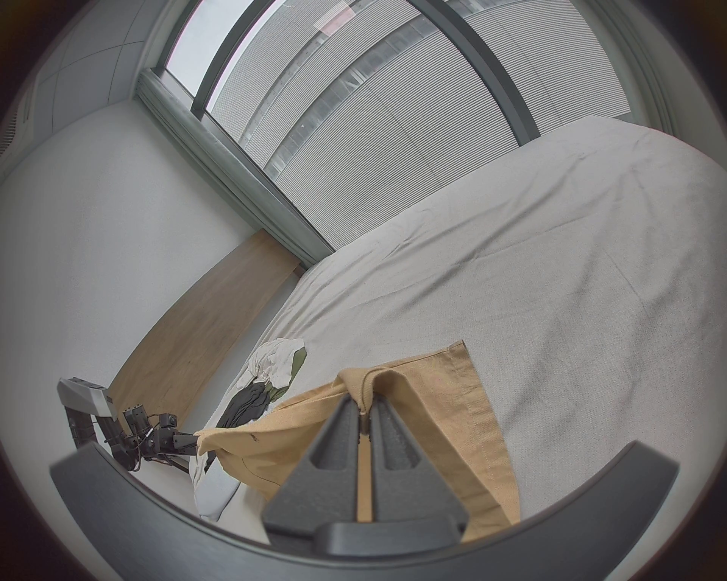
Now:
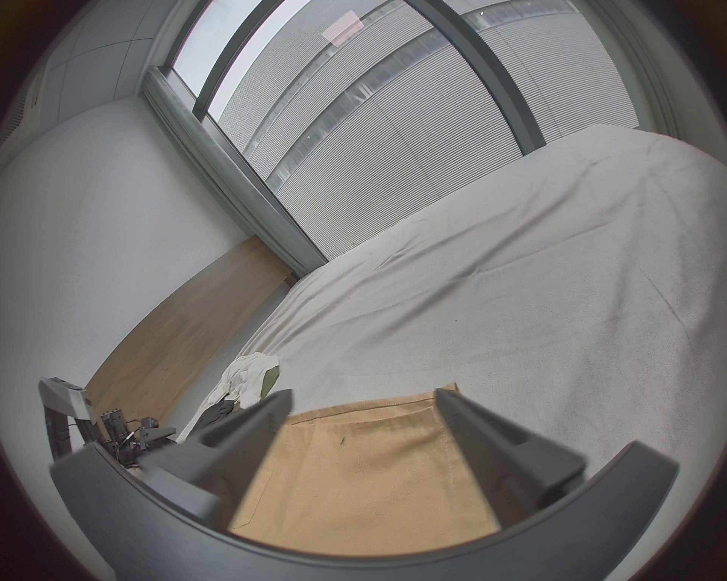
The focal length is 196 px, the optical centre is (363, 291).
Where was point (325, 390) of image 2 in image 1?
[356, 359]
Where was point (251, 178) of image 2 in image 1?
[255, 173]
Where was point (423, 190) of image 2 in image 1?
[424, 179]
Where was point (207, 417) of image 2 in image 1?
[238, 400]
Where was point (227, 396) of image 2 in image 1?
[256, 379]
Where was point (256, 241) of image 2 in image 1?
[264, 234]
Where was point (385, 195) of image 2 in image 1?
[388, 185]
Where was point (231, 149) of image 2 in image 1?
[233, 146]
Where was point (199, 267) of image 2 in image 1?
[211, 263]
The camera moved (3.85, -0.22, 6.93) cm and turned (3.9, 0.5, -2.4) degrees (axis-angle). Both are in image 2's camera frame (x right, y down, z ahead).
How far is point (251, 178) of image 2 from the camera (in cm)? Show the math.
Match in image 1: (255, 173)
Lens distortion: too large to triangulate
Depth by eye ≈ 106.9 cm
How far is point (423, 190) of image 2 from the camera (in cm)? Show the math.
Match in image 1: (424, 179)
Lens distortion: too large to triangulate
Depth by eye ≈ 92.2 cm
